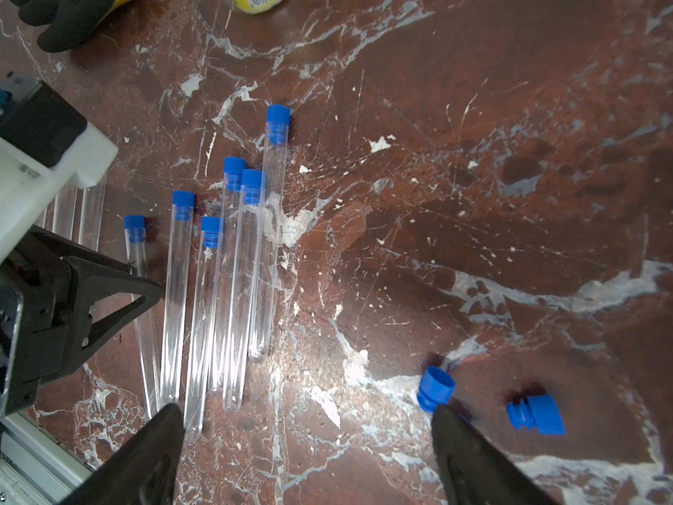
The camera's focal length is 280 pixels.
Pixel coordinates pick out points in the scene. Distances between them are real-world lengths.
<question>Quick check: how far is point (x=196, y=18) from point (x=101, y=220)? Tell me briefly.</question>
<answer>The Euclidean distance from point (x=196, y=18) to point (x=101, y=220) measures 18.0cm.</answer>
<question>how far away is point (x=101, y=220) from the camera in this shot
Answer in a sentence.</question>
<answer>The distance from the camera to point (x=101, y=220) comes out to 23.7cm.</answer>
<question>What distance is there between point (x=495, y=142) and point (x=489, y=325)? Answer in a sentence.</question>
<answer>The segment joining point (x=495, y=142) and point (x=489, y=325) has a length of 9.1cm.</answer>
